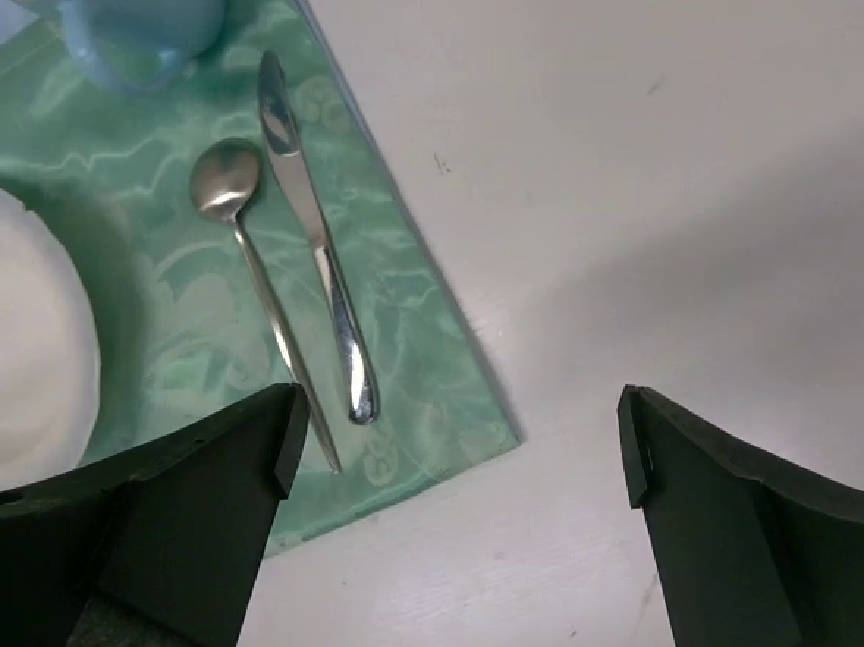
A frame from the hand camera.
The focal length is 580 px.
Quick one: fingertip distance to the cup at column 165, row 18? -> 27.6 centimeters
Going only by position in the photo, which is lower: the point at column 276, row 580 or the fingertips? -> the point at column 276, row 580
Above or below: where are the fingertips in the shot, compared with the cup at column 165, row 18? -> below
